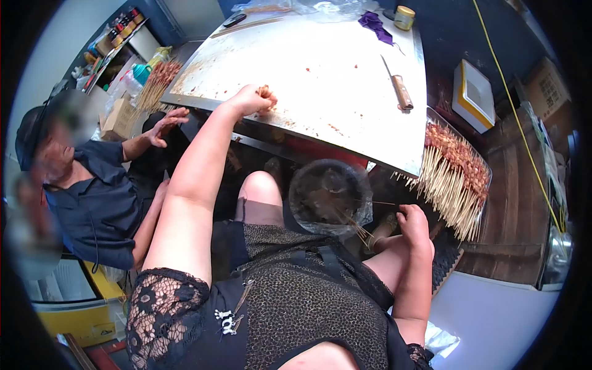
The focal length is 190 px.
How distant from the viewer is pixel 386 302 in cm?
36.9

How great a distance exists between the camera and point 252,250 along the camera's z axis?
446mm

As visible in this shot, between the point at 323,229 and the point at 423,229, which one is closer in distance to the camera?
the point at 423,229

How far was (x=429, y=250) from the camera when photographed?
1.090 ft

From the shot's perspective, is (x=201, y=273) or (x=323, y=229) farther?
(x=323, y=229)

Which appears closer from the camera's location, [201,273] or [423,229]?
[201,273]

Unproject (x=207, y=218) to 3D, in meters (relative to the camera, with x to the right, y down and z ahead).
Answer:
(-0.145, 0.068, 0.293)

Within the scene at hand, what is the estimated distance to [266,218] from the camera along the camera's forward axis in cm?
46.8

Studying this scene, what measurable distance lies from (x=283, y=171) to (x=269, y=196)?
1.533ft

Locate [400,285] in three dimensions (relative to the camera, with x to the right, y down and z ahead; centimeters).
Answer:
(25.9, 25.6, 34.9)

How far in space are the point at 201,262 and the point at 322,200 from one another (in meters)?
0.558

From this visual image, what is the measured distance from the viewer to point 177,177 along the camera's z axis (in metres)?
0.269

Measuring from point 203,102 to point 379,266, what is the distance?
690mm

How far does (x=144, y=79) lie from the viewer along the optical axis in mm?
1086

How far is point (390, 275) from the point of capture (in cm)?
39.5

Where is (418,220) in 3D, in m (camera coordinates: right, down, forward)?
(0.304, 0.101, 0.379)

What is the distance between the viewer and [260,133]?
104.1 cm

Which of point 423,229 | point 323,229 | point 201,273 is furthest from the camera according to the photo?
point 323,229

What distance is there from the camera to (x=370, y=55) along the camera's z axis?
1.541 feet

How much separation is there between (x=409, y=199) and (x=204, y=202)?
951mm

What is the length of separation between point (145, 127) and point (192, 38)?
1.585m

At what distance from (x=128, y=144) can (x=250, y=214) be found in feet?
1.815

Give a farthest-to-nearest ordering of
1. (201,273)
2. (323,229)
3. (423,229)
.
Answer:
(323,229) > (423,229) > (201,273)
